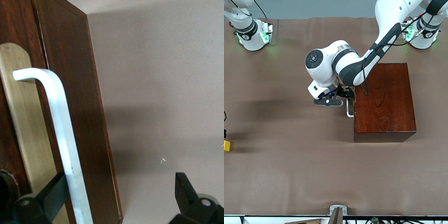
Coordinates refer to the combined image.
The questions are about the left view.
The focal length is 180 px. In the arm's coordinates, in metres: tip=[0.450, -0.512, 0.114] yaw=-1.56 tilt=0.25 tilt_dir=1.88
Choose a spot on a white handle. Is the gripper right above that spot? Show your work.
White handle: at (64, 140)
Spot straight below the gripper: (145, 141)
Offset right in the image ~ -0.031 m
Offset up in the image ~ 0.048 m
Image right, in the arm's axes = (cos(yaw), sin(yaw)) = (cos(-1.56), sin(-1.56)) = (0.011, -1.000)
Image up, in the arm's axes = (-sin(yaw), cos(yaw)) = (1.000, 0.011)
Move = offset right * image right + offset up * image up = -0.031 * (0.011, -1.000) + 0.048 * (1.000, 0.011) = (0.048, 0.032) m
Target = tip + move = (0.450, -0.512) + (0.048, 0.032) = (0.498, -0.480) m
Length of the move = sqrt(0.048**2 + 0.032**2) = 0.058 m
Lined up (within 0.02 m)? 0.058 >= 0.02, so no
